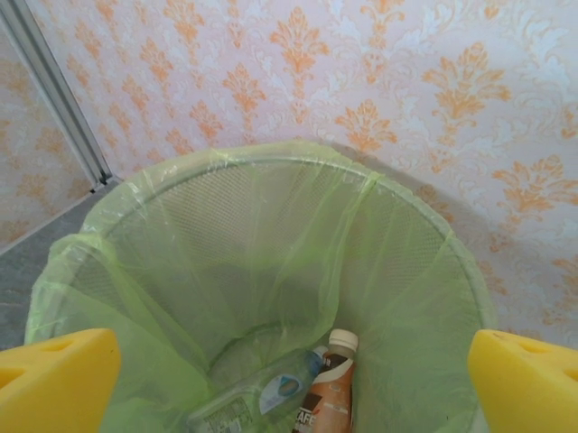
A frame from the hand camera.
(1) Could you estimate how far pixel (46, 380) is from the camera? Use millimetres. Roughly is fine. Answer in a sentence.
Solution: From the viewpoint of this photo, pixel (46, 380) is 68 mm away.
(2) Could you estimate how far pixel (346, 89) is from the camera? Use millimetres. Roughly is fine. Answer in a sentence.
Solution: From the viewpoint of this photo, pixel (346, 89) is 306 mm away.
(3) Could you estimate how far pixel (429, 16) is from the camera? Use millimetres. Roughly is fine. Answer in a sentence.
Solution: From the viewpoint of this photo, pixel (429, 16) is 235 mm away.
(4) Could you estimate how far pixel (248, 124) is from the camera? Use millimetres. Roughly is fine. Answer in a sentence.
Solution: From the viewpoint of this photo, pixel (248, 124) is 407 mm away.
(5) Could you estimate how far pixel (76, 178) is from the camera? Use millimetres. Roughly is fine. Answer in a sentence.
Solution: From the viewpoint of this photo, pixel (76, 178) is 731 mm away.
